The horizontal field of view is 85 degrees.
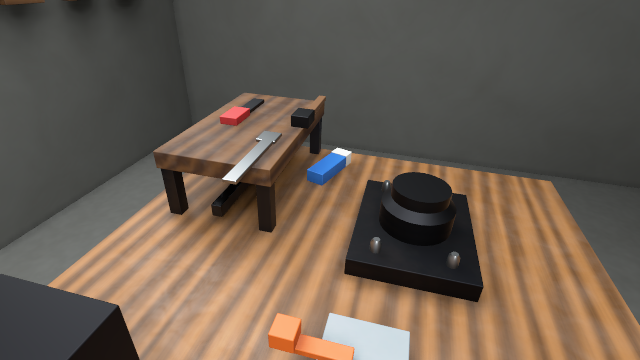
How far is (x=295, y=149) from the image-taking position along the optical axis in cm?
81.9

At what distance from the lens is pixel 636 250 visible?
184.8 cm

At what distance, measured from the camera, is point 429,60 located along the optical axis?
235.4cm

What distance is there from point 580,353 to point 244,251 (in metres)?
0.59

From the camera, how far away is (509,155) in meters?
2.53

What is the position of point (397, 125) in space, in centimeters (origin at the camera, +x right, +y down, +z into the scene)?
(58.4, -41.1, 263.1)

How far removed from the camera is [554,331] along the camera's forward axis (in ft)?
1.86

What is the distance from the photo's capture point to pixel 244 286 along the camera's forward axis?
0.63m

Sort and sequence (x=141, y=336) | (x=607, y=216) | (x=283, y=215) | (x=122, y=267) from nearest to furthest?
1. (x=141, y=336)
2. (x=122, y=267)
3. (x=283, y=215)
4. (x=607, y=216)

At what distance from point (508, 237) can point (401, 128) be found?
1.94 m

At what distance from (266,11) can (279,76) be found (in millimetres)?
454

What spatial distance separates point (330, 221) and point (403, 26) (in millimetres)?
1929

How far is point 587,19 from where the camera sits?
2.03 m

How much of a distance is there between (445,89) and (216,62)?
174.4 centimetres

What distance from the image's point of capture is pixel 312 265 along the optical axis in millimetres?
678

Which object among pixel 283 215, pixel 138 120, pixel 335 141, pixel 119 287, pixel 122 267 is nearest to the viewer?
pixel 119 287

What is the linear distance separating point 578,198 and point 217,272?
2.48 meters

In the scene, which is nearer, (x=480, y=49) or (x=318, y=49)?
(x=480, y=49)

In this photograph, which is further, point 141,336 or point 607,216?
point 607,216

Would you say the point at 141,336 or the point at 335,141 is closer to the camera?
the point at 141,336

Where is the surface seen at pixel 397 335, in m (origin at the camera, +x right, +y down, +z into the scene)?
(0.110, 0.221, 0.496)

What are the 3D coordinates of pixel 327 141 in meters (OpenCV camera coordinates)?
(0.061, -0.314, 2.844)

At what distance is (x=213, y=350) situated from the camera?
1.708 ft
